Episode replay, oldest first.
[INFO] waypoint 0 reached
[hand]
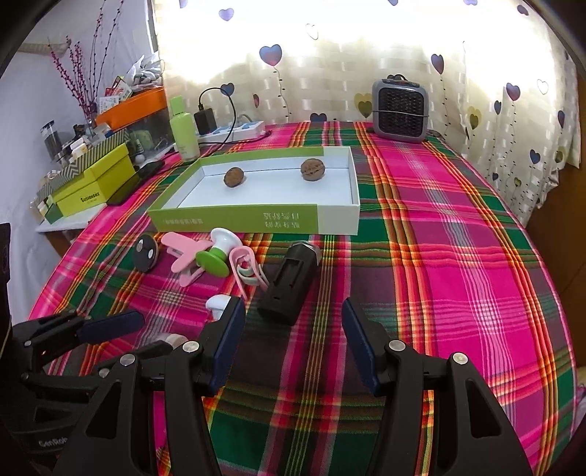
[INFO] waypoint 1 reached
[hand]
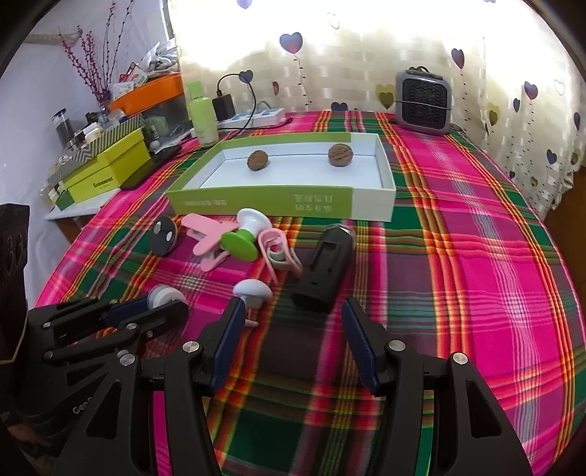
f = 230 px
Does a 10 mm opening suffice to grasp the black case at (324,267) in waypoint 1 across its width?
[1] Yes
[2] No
[2] No

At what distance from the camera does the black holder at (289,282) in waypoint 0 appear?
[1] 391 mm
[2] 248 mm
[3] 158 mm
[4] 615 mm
[3] 158 mm

